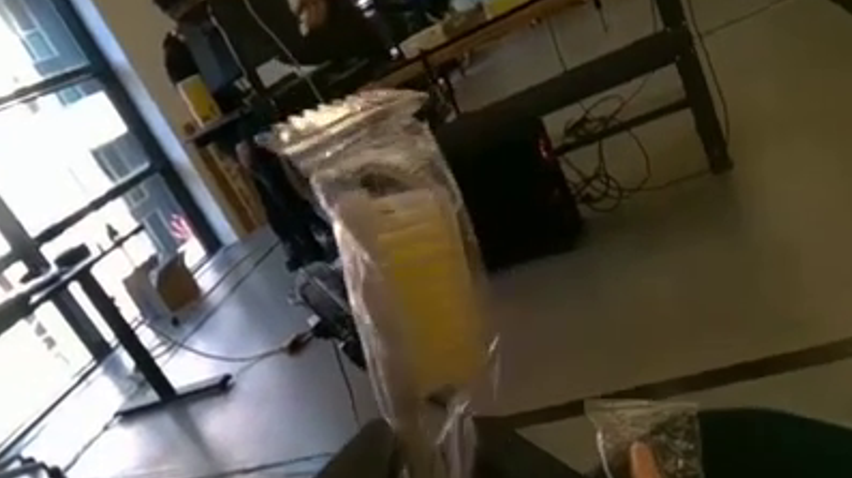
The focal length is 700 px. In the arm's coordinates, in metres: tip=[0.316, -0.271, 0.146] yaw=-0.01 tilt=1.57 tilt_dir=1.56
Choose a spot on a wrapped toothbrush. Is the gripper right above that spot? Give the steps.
Wrapped toothbrush: at (413, 305)
Where the gripper would land: (441, 440)
Error right in the picture ≈ 0.007 m (as if seen from straight overhead; perspective puts the point's pixel left of the landing spot)
Error up in the picture ≈ -0.001 m
Picture right, in the arm's axes = (cos(yaw), sin(yaw)) = (cos(-0.01), sin(-0.01)) = (1.000, -0.010)
Picture up, in the arm's axes = (-sin(yaw), cos(yaw)) = (0.010, 1.000)
Move = error right * picture right + error up * picture up = 0.007 * (1.000, -0.010) + (-0.001) * (0.010, 1.000) = (0.007, -0.001) m
Goal = tip + move = (0.316, -0.271) + (0.007, -0.001) = (0.323, -0.272) m
Length of the move = sqrt(0.007^2 + (-0.001)^2) = 0.007 m
Lined up (within 0.02 m)? 0.007 < 0.02, so yes
